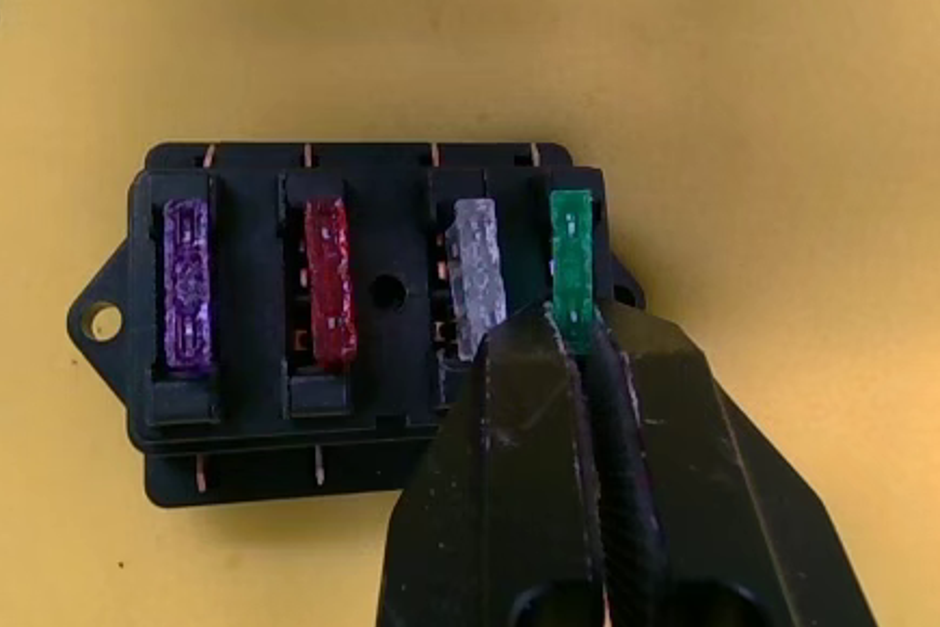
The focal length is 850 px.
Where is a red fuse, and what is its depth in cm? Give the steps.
Pixel: (331, 251)
Edge pixels: (323, 197), (337, 369)
Size in the image = √((337 − 323)² + (369 − 197)²) = 173 px
Actual size ≈ 2.3 cm
Distance from the camera = focal length × actual size / size in the image = 850 × 2.3 / 173 = 11.3 cm
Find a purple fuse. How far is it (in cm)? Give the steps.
Pixel: (189, 256)
Edge pixels: (184, 200), (188, 375)
Size in the image = √((188 − 184)² + (375 − 200)²) = 175 px
Actual size ≈ 2.3 cm
Distance from the camera = focal length × actual size / size in the image = 850 × 2.3 / 175 = 11.2 cm
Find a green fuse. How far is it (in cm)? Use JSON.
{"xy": [569, 247], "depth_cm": 9.9}
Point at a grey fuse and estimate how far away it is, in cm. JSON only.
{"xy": [476, 260], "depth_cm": 11.5}
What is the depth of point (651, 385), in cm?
7.4
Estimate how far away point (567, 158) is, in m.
0.131
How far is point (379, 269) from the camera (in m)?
0.118
